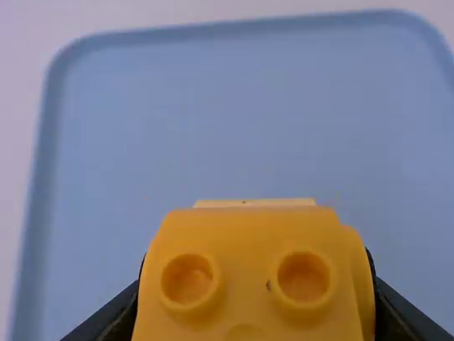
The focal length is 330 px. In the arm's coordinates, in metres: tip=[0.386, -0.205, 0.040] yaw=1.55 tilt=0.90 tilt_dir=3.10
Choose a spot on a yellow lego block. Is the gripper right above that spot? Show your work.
Yellow lego block: at (246, 245)
Going straight down, the gripper lands at: (258, 297)
Error right in the picture ≈ -0.003 m
Error up in the picture ≈ 0.009 m
Picture right, in the arm's axes = (cos(yaw), sin(yaw)) = (cos(1.55), sin(1.55)) = (0.021, 1.000)
Picture up, in the arm's axes = (-sin(yaw), cos(yaw)) = (-1.000, 0.021)
Move = error right × picture right + error up × picture up = -0.003 × (0.021, 1.000) + 0.009 × (-1.000, 0.021) = (-0.009, -0.003) m
Goal = tip + move = (0.386, -0.205) + (-0.009, -0.003) = (0.377, -0.208) m
Distance to move = √((-0.009)² + (-0.003)²) = 0.009 m
Lined up (within 0.02 m)? 0.009 < 0.02, so yes
